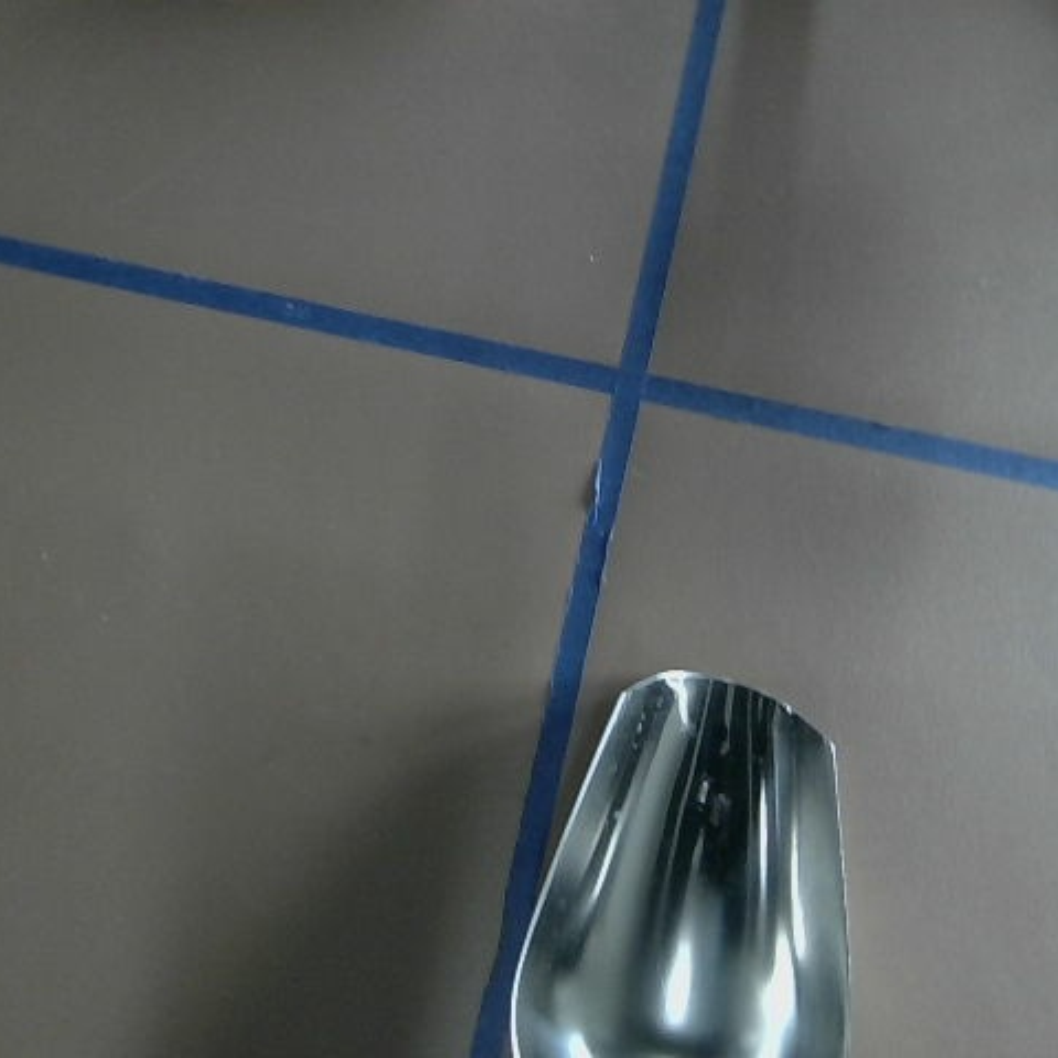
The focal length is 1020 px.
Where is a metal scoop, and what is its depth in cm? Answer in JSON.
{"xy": [686, 937], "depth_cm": 31.3}
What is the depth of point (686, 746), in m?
0.329
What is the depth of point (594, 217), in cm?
36.7
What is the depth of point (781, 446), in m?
0.356
